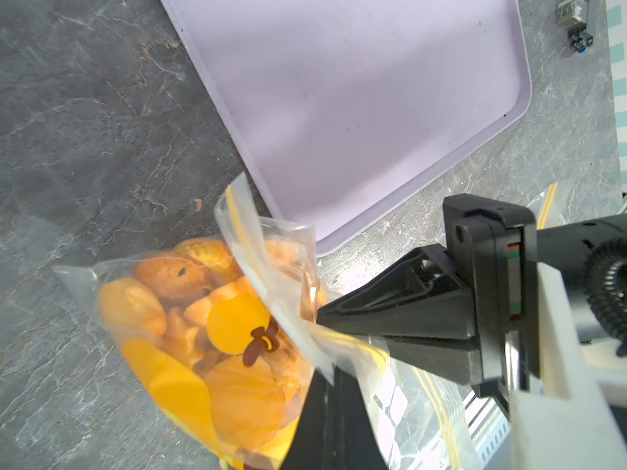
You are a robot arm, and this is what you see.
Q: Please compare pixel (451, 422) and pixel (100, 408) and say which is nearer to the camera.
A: pixel (100, 408)
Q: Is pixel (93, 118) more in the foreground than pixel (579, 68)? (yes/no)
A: Yes
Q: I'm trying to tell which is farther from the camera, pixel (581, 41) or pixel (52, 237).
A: pixel (581, 41)
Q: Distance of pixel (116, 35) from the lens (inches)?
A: 6.8
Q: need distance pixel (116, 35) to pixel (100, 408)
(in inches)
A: 9.1
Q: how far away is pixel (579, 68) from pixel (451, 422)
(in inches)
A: 21.5
